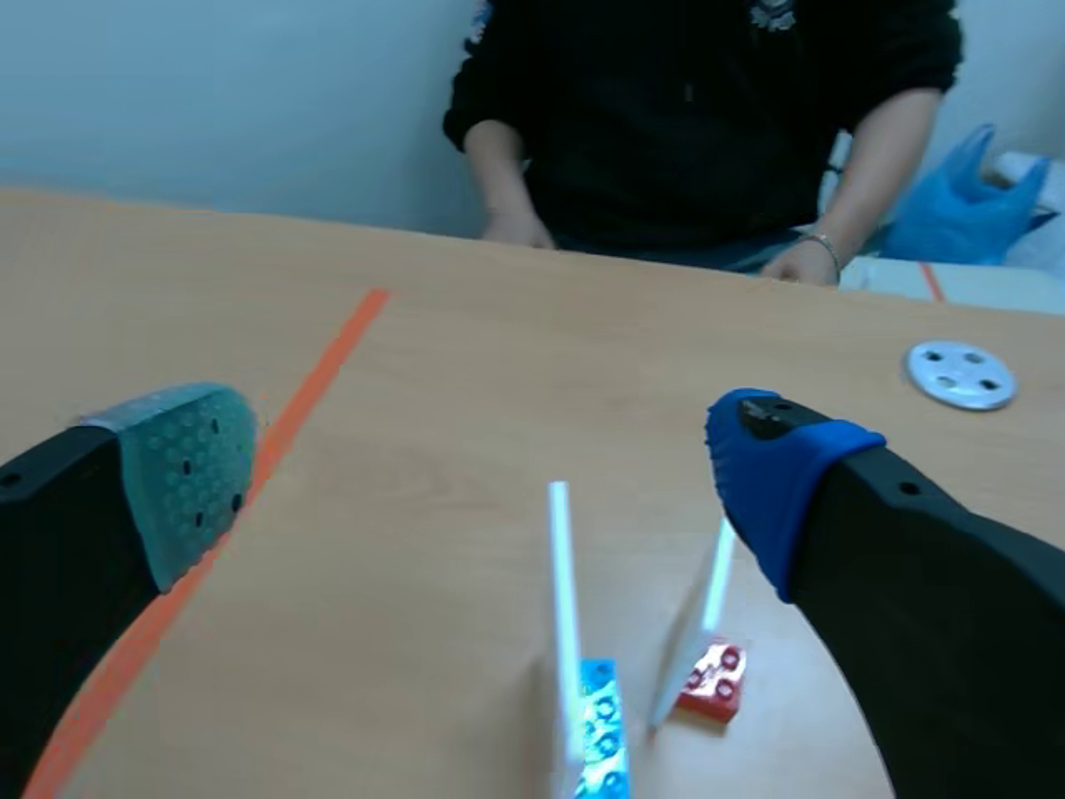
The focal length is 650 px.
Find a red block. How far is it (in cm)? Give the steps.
Location: (711, 691)
Edge pixels: (703, 714), (737, 646)
Size in pixels = sqrt((737 - 703)^2 + (714 - 646)^2) = 76 px
Real size ≈ 3.8 cm
Distance = focal length * real size / size in pixels = 650 * 3.8 / 76 = 32.5 cm
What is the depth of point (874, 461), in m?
0.085
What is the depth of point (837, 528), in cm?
8.7
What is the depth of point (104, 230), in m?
0.639
